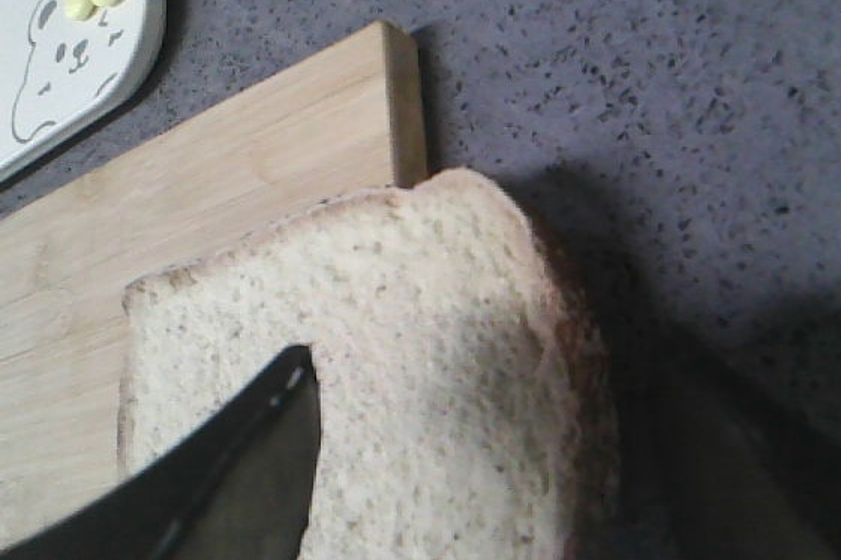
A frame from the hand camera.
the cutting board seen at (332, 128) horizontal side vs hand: left
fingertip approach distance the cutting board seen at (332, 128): 4.4 in
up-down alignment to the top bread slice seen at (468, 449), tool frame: down: 1.1 in
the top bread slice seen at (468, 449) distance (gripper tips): 1.3 in
